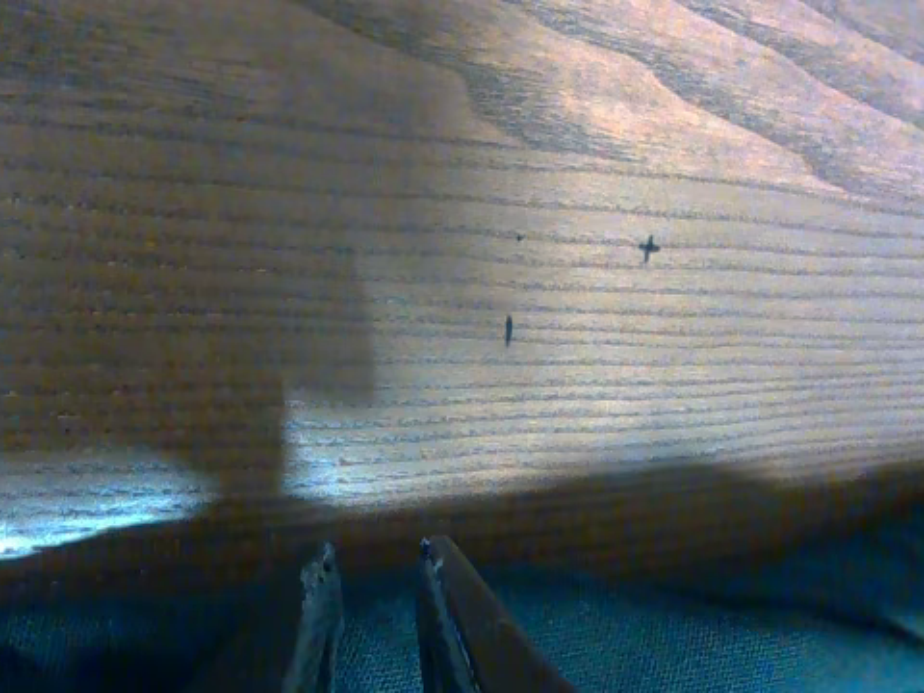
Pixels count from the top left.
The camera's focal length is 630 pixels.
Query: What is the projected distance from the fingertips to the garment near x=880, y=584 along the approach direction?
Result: 5.2 cm
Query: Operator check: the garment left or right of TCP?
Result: Right
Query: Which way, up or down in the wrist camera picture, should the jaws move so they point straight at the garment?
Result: Down
